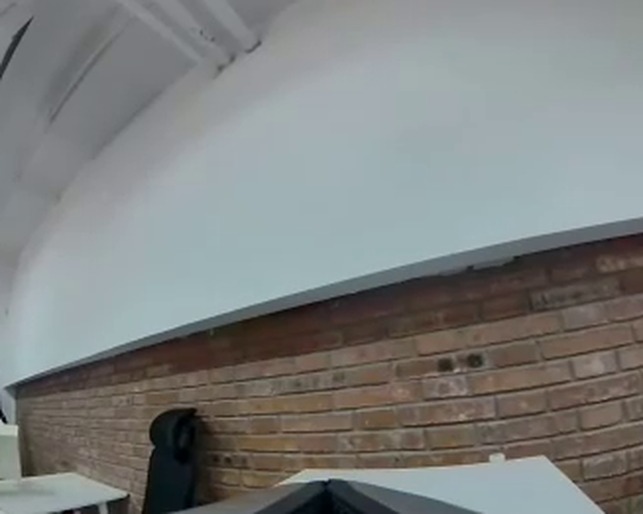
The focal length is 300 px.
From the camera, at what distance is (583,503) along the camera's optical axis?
172mm

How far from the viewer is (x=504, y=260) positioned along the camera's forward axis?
2.238ft

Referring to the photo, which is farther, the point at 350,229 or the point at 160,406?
the point at 160,406

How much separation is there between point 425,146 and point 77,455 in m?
2.403

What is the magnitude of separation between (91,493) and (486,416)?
5.724 ft

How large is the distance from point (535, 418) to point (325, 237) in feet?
2.244

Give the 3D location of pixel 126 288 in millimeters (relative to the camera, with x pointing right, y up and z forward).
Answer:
(-863, -101, 1201)

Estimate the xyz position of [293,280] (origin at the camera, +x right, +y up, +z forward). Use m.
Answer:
(-0.073, -0.061, 0.787)

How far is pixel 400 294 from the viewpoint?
0.781 meters

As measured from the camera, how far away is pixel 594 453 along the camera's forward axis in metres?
0.417

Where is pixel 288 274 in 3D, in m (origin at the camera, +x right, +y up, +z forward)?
(-0.090, -0.046, 0.802)

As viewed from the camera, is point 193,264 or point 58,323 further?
point 58,323

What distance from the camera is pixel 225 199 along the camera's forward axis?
1.052m

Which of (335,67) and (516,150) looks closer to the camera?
(516,150)

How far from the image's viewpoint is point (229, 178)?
1089 mm

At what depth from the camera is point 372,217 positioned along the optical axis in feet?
2.462

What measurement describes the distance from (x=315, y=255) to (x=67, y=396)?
2.076 metres

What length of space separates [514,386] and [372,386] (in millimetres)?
356

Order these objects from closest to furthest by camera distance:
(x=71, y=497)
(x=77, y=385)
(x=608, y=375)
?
1. (x=608, y=375)
2. (x=71, y=497)
3. (x=77, y=385)

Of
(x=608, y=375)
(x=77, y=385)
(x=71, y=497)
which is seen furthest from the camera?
(x=77, y=385)

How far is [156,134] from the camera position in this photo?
1.609 m

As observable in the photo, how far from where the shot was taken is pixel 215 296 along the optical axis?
90.4 cm

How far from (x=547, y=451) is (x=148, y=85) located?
2664mm
